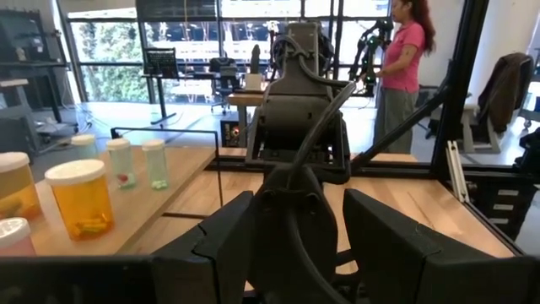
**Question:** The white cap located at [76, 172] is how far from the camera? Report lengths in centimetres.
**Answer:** 24

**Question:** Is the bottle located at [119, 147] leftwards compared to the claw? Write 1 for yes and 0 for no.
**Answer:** 1

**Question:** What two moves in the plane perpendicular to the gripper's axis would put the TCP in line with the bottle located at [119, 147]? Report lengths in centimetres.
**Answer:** 20 to the left, 5 down

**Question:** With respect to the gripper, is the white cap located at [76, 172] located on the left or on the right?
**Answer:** left

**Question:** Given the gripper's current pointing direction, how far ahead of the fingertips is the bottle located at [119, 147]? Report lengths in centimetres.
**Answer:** 22

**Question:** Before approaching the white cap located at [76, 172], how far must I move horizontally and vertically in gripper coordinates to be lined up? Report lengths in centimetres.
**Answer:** 18 to the left, 4 down

